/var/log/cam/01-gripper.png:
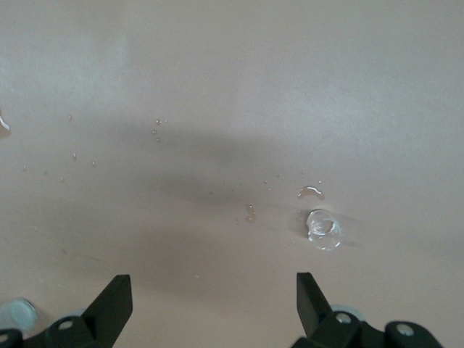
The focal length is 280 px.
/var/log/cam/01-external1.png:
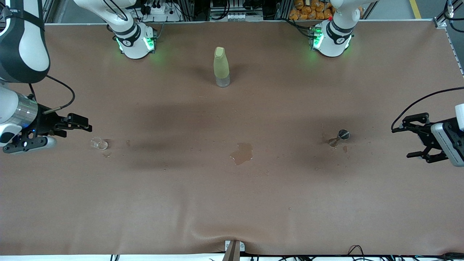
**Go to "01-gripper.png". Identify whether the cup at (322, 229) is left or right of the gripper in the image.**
right

